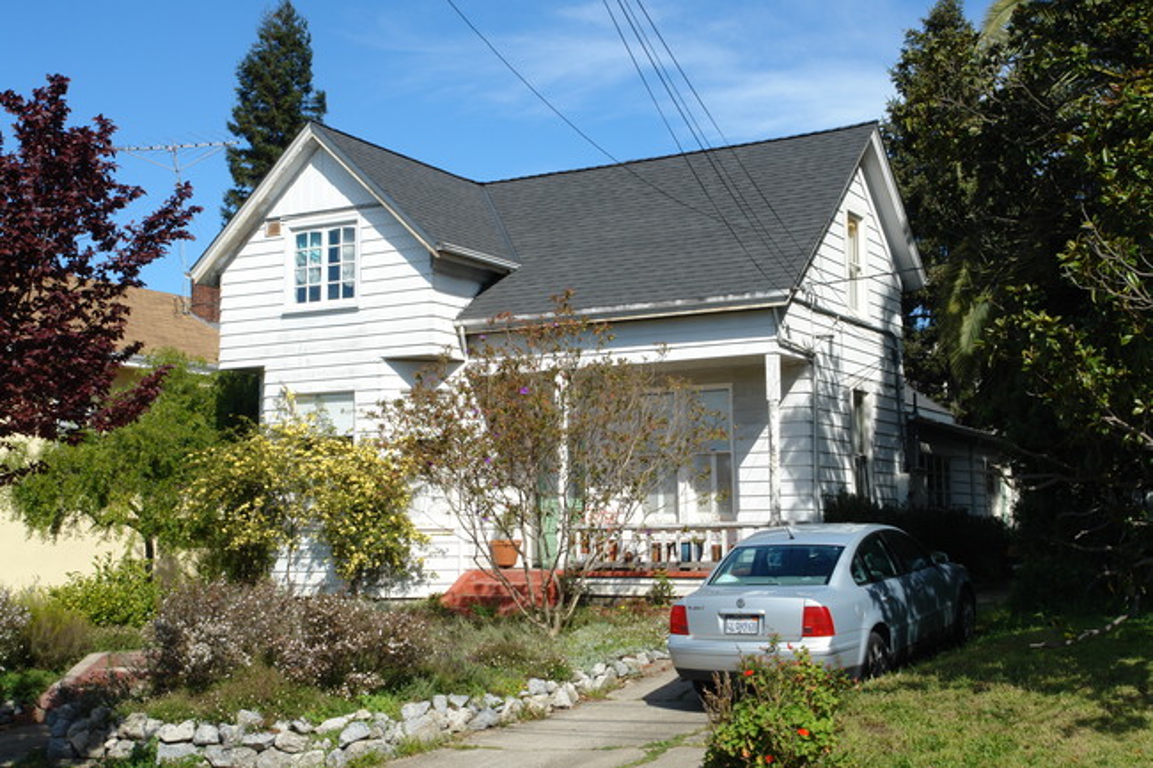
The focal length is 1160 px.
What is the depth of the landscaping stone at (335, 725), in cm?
946.1
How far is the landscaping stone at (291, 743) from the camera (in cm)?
916.4
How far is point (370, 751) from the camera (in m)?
9.24
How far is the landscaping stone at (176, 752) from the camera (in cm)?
929.7
